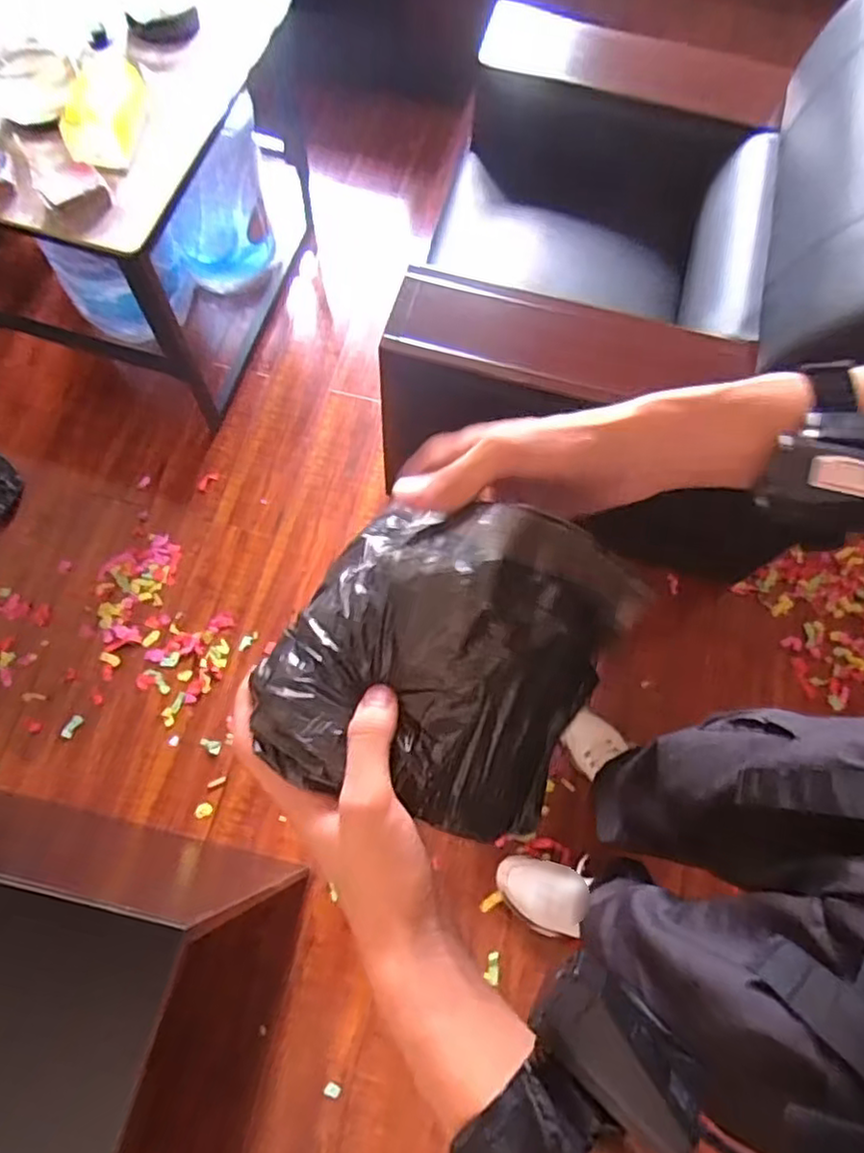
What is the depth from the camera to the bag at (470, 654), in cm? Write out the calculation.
Edge pixels: (560, 519), (418, 820)
Physical size across the view ≈ 15.9 cm
Apparent size = √((560 − 418)² + (820 − 519)²) = 333 px
Focal length ≈ 670 px
Depth = focal length × physical size / apparent size = 670 × 15.9 / 333 = 32.0 cm
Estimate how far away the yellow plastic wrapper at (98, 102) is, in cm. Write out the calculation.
Edge pixels: (113, 46), (77, 163)
Physical size across the view ≈ 20.3 cm
Apparent size = √((113 − 77)² + (163 − 46)²) = 122 px
Depth = focal length × physical size / apparent size = 670 × 20.3 / 122 = 111.5 cm
